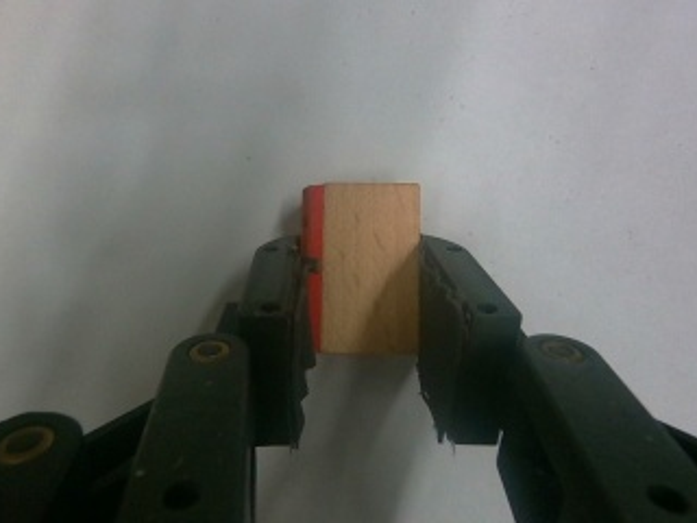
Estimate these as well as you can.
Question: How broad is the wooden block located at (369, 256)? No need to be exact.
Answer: Approximately 2 cm.

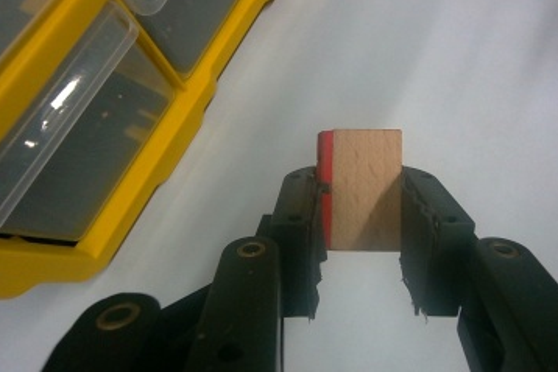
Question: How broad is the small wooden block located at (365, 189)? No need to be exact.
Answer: Approximately 2 cm.

